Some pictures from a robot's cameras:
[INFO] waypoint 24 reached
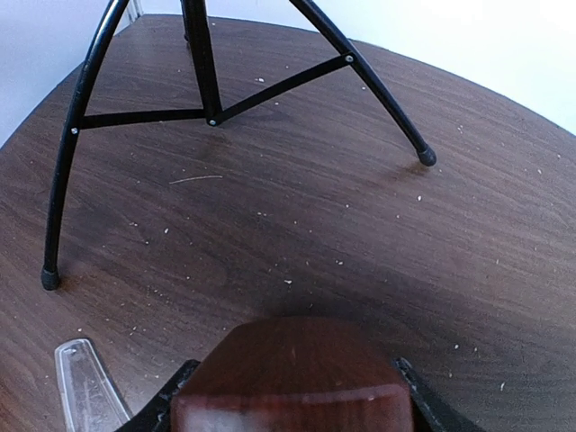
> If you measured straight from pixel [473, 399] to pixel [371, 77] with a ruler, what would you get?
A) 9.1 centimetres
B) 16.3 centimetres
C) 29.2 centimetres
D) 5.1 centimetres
C
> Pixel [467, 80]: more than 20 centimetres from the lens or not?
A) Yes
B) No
A
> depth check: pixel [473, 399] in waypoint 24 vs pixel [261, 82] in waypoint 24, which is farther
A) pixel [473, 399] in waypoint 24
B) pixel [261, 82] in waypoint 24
B
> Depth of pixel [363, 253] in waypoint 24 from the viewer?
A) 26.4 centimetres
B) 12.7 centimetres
A
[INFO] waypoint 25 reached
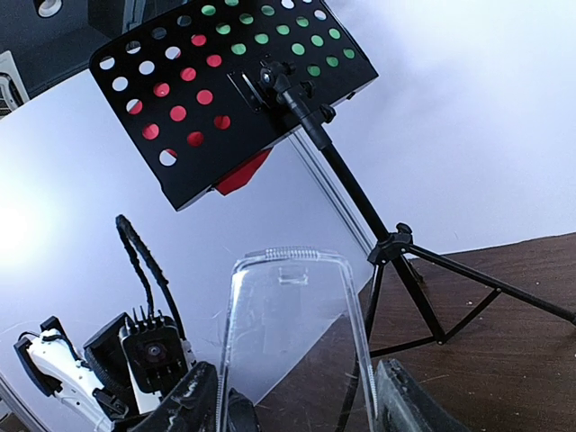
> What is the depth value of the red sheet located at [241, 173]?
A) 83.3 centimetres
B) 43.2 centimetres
B
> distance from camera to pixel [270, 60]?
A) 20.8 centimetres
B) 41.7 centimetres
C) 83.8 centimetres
B
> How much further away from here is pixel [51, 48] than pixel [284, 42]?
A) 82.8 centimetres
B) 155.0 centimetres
B
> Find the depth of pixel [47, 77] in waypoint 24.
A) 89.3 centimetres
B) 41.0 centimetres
B
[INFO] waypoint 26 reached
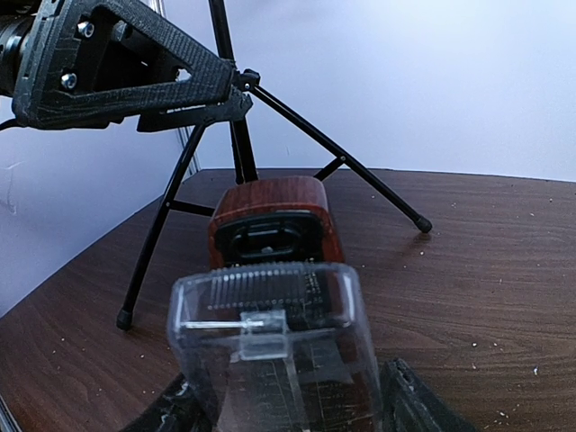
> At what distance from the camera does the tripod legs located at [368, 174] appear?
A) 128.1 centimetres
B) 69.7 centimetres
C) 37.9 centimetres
C
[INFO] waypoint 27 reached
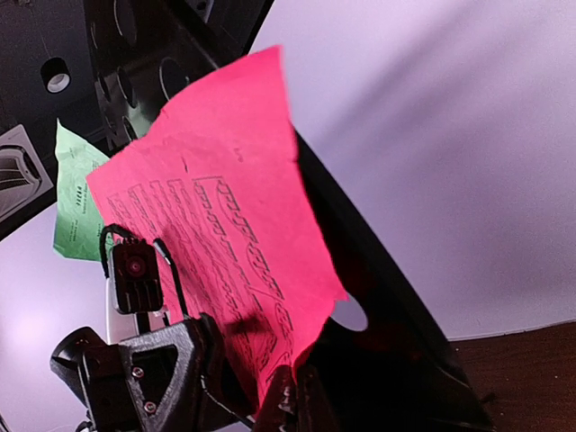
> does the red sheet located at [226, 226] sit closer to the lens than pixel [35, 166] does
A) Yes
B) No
A
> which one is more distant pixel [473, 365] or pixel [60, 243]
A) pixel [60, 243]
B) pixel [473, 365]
B
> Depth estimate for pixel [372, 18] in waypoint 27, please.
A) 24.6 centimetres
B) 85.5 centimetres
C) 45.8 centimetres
C
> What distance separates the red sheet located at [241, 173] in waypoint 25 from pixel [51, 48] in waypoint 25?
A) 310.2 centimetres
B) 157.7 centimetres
A
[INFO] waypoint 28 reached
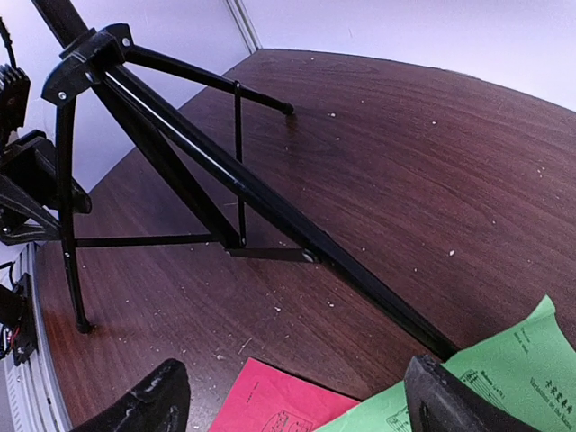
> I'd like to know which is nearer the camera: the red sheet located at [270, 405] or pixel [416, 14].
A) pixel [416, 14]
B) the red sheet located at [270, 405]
B
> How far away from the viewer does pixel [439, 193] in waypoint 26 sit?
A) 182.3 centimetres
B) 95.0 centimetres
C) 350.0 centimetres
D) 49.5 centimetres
D
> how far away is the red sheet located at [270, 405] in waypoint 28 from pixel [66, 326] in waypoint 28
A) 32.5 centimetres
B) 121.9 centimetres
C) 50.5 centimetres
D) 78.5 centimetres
A
